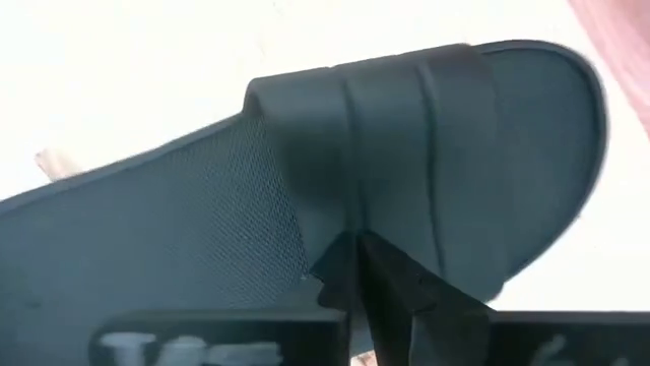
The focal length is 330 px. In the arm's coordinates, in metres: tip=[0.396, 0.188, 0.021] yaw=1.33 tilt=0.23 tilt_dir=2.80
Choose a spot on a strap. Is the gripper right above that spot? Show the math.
Strap: pixel (382, 123)
Spot straight below the gripper: (352, 227)
Error right in the picture: about 0.010 m
Error up in the picture: about 0.039 m
Picture right, in the arm's axes = (cos(yaw), sin(yaw)) = (cos(1.33), sin(1.33)) = (0.238, 0.971)
Picture up, in the arm's axes = (-sin(yaw), cos(yaw)) = (-0.971, 0.238)
Move = error right * picture right + error up * picture up = 0.010 * (0.238, 0.971) + 0.039 * (-0.971, 0.238) = (-0.035, 0.019) m
New position = tip + move = (0.396, 0.188) + (-0.035, 0.019) = (0.361, 0.207) m
Length of the move = sqrt((-0.035)^2 + 0.019^2) = 0.040 m
Lined up (within 0.02 m)? 0.040 >= 0.02, so no
